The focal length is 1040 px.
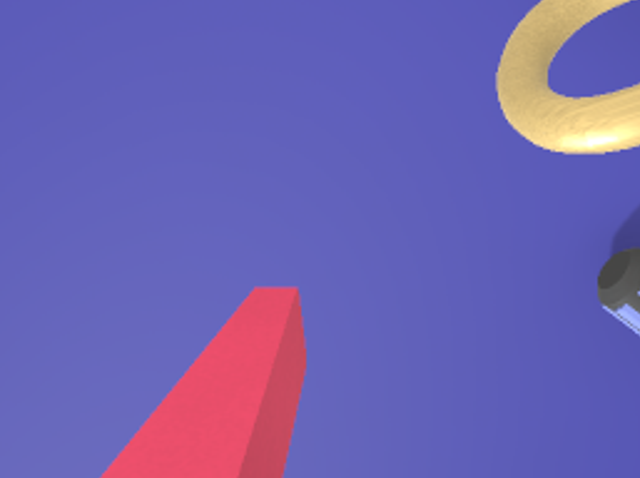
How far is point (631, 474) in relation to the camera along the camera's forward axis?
336 millimetres

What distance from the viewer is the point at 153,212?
1.000 feet

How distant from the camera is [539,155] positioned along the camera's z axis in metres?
0.27

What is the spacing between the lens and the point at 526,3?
0.805 ft

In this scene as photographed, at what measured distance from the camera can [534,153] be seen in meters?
0.27

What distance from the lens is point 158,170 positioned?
0.970 ft

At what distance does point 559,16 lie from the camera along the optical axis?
208 mm
